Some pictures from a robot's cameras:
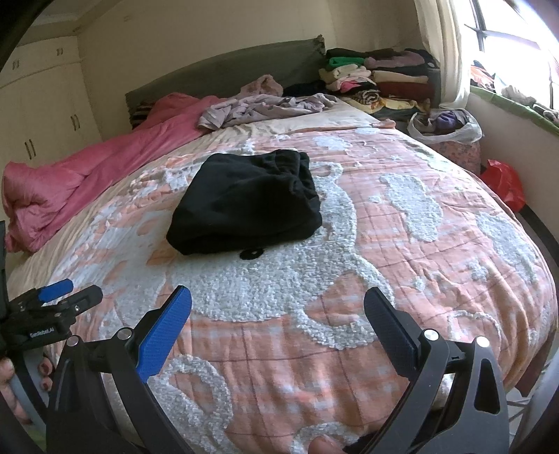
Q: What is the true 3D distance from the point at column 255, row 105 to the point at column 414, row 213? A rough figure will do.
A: 40 inches.
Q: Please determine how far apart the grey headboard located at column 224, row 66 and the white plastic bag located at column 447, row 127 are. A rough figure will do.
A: 76 inches.
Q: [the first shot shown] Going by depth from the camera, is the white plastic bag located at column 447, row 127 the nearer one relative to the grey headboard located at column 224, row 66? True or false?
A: True.
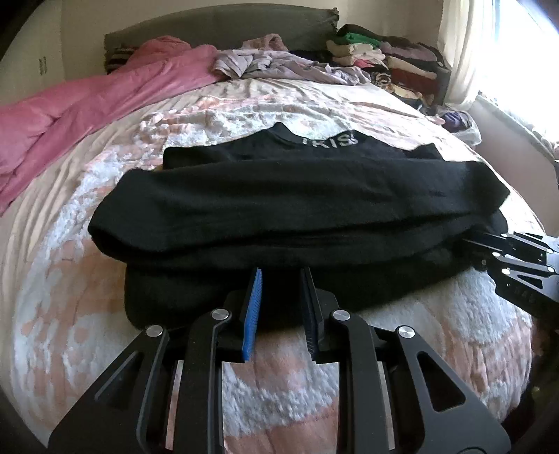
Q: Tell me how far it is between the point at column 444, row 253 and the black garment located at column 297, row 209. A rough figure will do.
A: 5 inches.
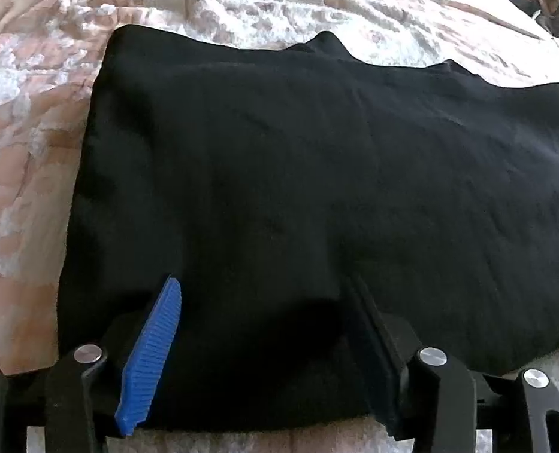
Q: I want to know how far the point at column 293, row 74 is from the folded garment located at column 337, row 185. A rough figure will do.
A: 4 inches.
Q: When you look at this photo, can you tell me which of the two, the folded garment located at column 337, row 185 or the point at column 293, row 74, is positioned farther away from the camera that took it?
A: The point at column 293, row 74.
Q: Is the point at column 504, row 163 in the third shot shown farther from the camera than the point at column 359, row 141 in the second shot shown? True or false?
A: False.
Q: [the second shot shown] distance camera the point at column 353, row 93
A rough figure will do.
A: 26 inches.
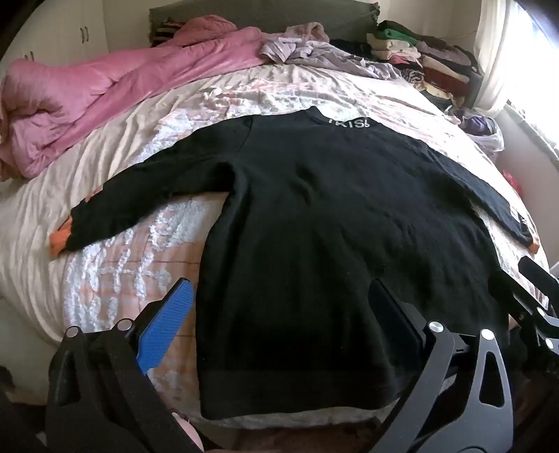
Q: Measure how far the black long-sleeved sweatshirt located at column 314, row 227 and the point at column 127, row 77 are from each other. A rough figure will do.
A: 34 inches.
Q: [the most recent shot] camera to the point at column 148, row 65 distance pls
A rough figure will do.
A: 22 inches.
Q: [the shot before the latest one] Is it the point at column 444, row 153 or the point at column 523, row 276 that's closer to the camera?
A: The point at column 523, row 276.
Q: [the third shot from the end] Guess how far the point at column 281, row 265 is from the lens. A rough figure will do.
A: 5 inches.
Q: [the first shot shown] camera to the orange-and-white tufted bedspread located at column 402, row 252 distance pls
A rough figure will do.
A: 8 inches.
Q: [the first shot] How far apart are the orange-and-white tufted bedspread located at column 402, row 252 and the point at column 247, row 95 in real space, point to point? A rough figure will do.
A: 67 inches.
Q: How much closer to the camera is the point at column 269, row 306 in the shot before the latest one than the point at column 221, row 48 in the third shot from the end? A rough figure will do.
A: 43 inches.
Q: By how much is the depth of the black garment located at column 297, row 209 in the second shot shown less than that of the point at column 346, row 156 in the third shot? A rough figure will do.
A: 2 inches.
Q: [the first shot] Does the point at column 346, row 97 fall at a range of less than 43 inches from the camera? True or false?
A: False.
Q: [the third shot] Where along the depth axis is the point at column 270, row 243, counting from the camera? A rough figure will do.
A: 5 inches.
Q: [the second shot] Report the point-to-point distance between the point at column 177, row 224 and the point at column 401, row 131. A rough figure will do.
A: 19 inches.
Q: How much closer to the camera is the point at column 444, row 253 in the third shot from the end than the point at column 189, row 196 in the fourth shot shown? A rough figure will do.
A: 4 inches.
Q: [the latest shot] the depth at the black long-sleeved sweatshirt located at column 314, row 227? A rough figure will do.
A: 9 inches.
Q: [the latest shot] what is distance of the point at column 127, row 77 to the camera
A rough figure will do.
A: 20 inches.
